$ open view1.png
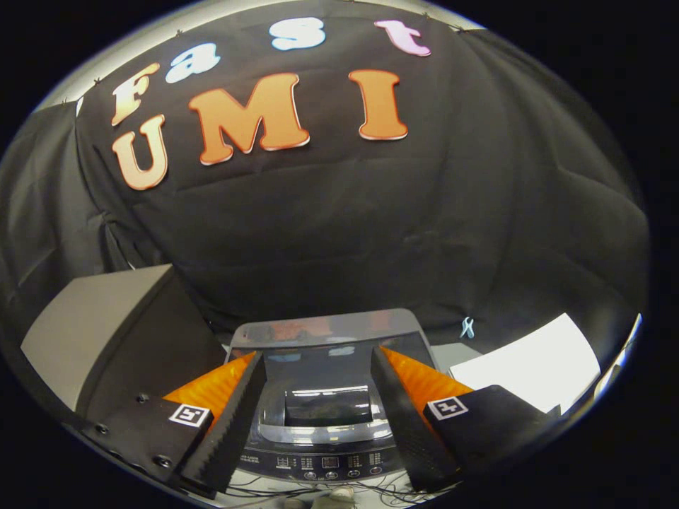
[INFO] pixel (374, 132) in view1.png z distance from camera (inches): 26.1
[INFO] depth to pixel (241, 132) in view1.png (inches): 24.5
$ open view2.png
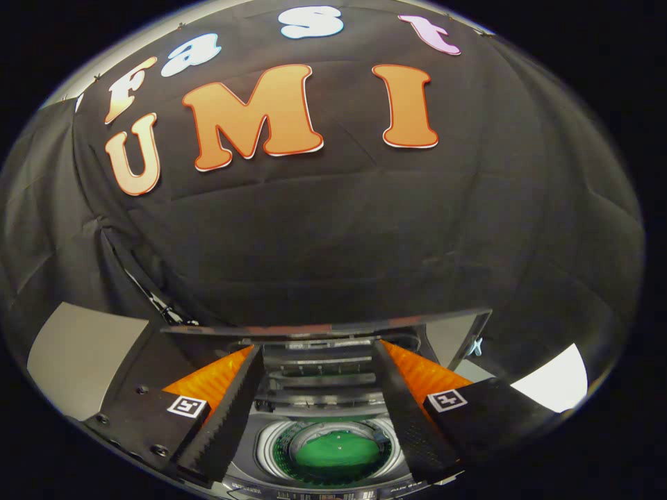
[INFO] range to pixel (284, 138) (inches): 21.6
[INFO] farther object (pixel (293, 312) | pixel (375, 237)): pixel (293, 312)
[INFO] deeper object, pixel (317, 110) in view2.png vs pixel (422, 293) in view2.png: pixel (422, 293) in view2.png
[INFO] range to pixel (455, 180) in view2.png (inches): 23.9
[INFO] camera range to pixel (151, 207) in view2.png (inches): 25.4
